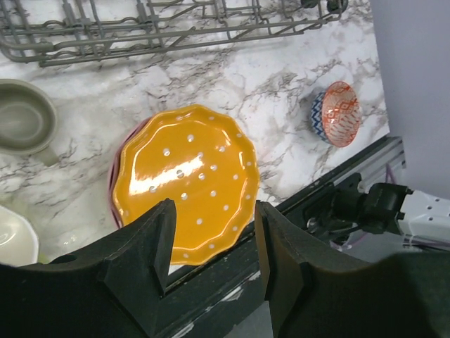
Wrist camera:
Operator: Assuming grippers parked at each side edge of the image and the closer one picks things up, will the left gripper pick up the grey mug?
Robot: Yes
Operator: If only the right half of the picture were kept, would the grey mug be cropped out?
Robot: Yes
